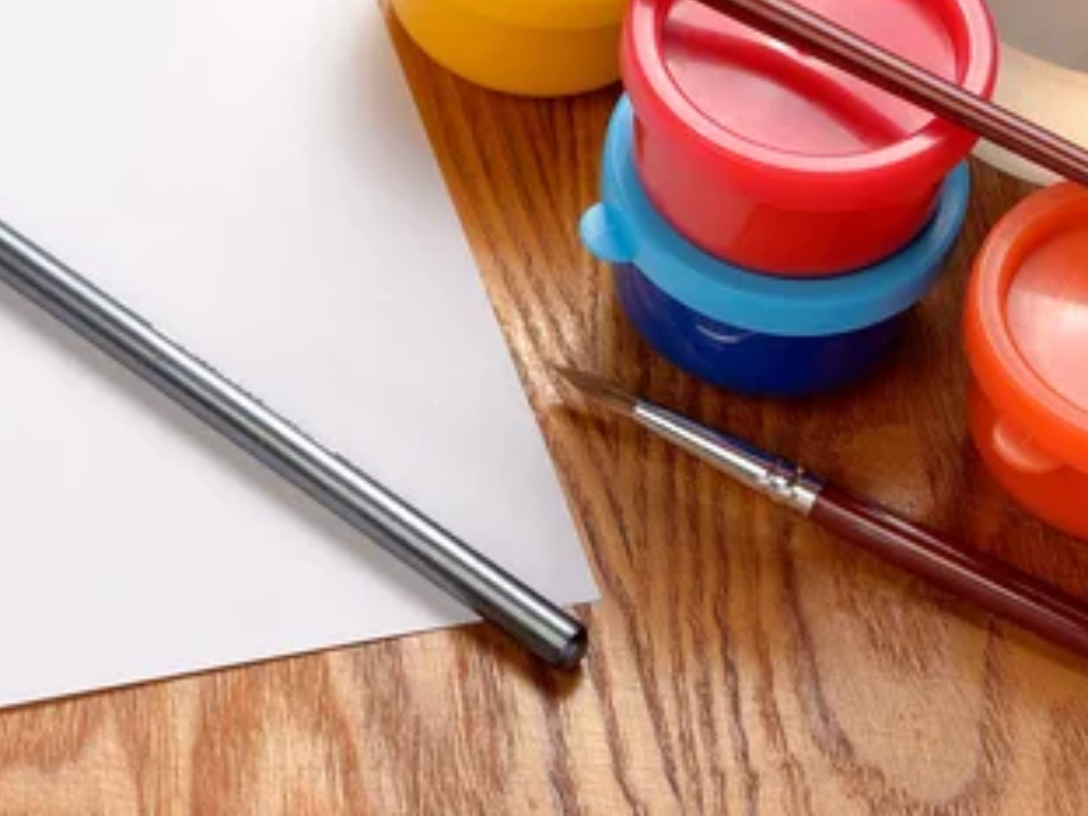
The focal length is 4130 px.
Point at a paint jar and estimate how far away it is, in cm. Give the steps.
Position in the image: (753, 302)
Endpoints: (592, 253), (900, 320)
Span in pixels = sqrt((900 - 592)^2 + (320 - 253)^2) = 315 px
True span: about 4.6 cm
Distance = focal length * true span / span in pixels = 4130 * 4.6 / 315 = 60.3 cm
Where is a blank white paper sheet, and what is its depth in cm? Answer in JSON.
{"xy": [15, 50], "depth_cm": 66.4}
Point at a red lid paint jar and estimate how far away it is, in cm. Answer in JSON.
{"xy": [795, 110], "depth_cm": 58.9}
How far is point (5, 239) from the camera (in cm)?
63.3
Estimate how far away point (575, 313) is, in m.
0.636
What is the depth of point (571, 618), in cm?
60.1
